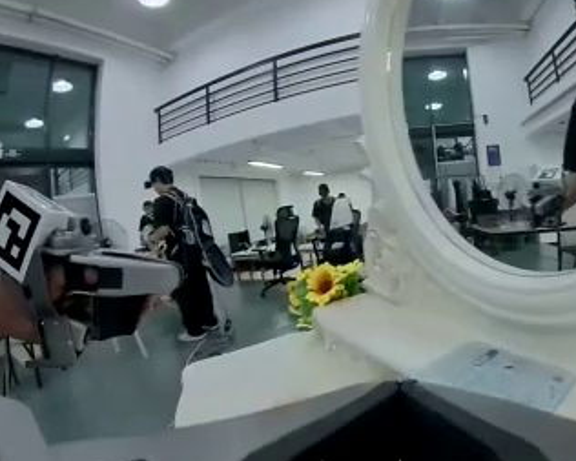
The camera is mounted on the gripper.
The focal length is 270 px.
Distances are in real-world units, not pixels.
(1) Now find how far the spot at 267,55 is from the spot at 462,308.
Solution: About 512.2 cm.
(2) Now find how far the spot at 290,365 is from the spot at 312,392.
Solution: About 10.9 cm.
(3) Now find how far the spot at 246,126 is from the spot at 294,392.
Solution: About 477.6 cm.
